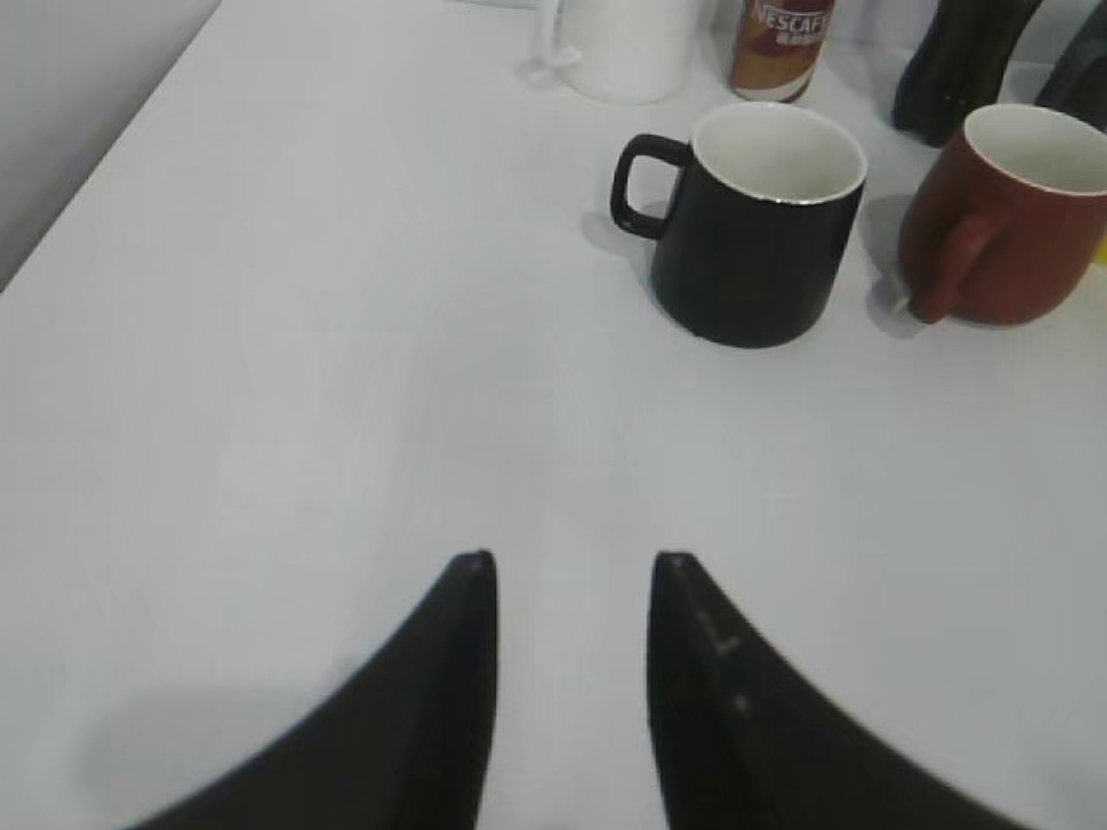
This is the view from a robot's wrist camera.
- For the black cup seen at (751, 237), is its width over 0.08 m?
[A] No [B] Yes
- B
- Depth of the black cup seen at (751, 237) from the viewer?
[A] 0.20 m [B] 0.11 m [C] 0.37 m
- C
